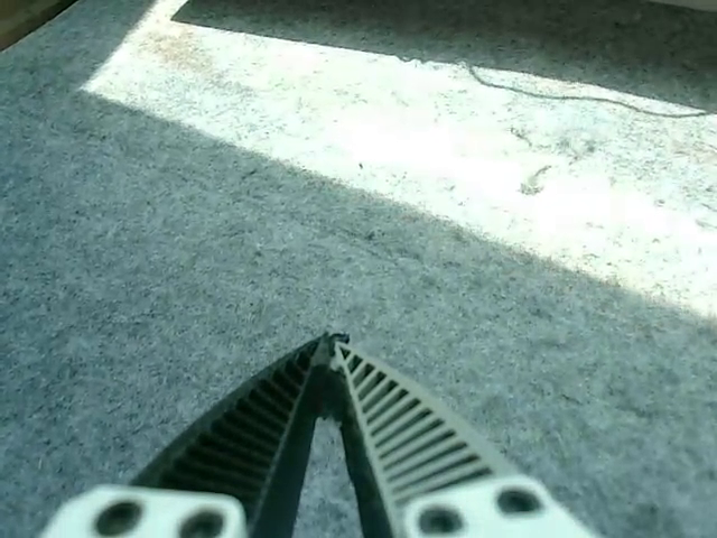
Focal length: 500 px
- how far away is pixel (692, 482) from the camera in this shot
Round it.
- 19 centimeters
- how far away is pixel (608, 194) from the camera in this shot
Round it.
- 27 centimeters
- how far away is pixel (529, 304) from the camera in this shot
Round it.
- 24 centimeters
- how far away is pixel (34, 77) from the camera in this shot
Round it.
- 38 centimeters
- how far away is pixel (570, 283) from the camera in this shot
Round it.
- 24 centimeters
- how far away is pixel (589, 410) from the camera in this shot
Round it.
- 21 centimeters
